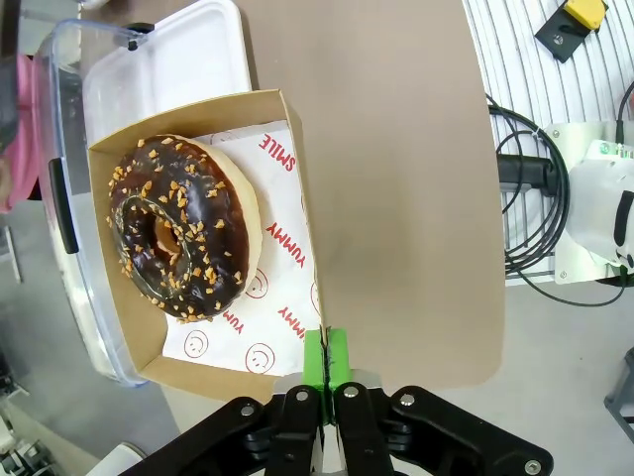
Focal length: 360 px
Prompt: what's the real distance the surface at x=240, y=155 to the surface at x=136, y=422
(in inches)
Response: 109.3

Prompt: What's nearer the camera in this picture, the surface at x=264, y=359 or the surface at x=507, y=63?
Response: surface at x=264, y=359

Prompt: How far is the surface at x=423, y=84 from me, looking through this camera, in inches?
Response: 13.6

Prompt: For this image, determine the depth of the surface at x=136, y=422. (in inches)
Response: 86.4

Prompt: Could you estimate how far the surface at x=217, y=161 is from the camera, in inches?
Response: 5.6

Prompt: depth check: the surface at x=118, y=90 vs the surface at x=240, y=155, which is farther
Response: surface at x=118, y=90

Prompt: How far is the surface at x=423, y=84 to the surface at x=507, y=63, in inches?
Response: 8.1

